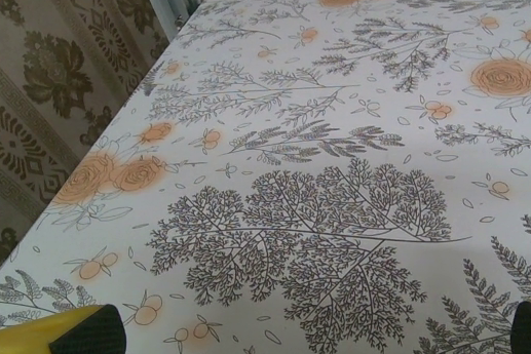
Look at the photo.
Is the pointing axis of your fingers within 20 mm of the floral table cover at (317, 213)?
No.
What's the approach-axis offset to the floral table cover from the fingertips, in mm?
110 mm.
